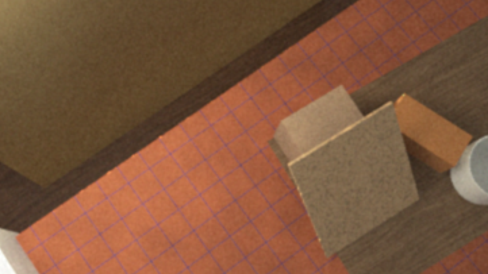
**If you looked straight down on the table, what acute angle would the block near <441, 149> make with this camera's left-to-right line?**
34 degrees

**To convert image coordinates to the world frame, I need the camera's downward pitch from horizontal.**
76 degrees

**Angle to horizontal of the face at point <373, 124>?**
41 degrees

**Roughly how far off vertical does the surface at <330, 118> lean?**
90 degrees

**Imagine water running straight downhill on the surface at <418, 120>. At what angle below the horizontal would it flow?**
0 degrees

